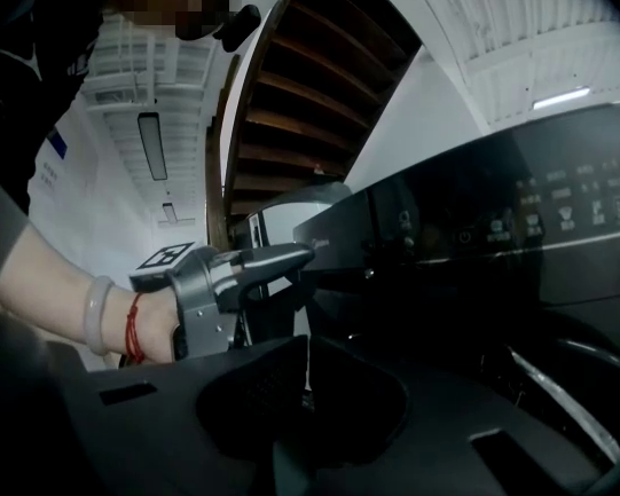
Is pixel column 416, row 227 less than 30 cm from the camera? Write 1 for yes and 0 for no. 1
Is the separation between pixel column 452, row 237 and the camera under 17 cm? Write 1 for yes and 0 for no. 1
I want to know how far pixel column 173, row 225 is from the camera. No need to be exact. About 367 cm from the camera.
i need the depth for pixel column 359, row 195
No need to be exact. The camera is 20 cm from pixel column 359, row 195.
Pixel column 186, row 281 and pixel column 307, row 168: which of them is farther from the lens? Looks like pixel column 307, row 168.
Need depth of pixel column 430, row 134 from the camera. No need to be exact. 120 cm or so.
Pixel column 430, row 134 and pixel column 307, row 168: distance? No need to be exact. Roughly 120 cm.
